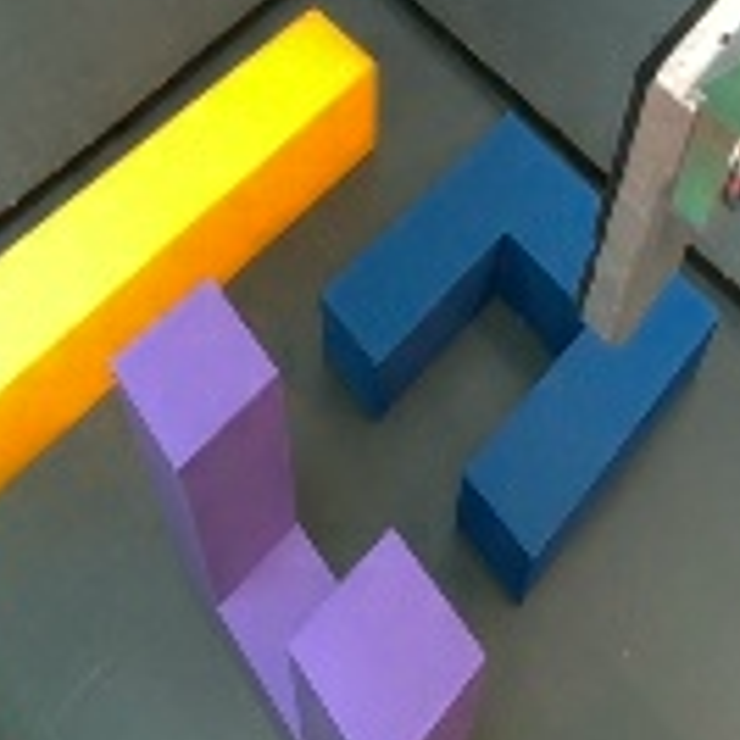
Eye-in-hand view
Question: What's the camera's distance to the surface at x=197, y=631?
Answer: 28.9 cm

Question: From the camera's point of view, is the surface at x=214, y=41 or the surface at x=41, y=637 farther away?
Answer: the surface at x=214, y=41

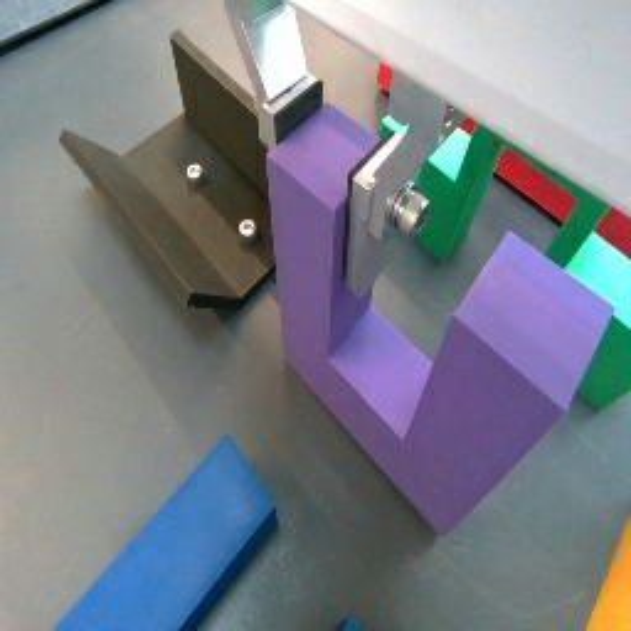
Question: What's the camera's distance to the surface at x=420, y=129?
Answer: 10.0 cm

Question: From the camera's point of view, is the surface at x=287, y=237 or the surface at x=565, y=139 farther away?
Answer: the surface at x=287, y=237

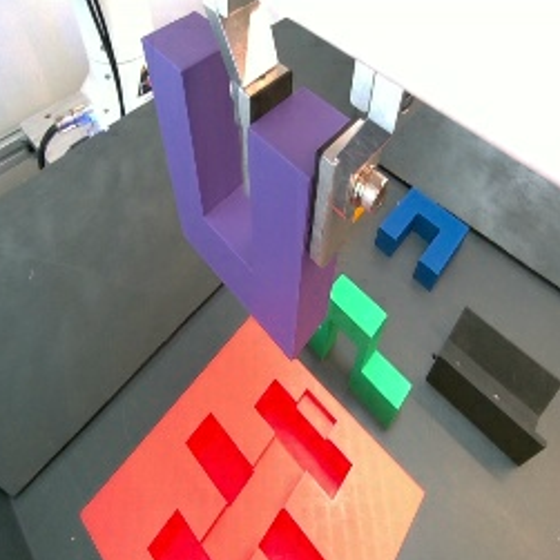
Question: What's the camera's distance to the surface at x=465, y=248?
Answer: 55.6 cm

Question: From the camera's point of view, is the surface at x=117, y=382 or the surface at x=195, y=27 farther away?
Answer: the surface at x=117, y=382

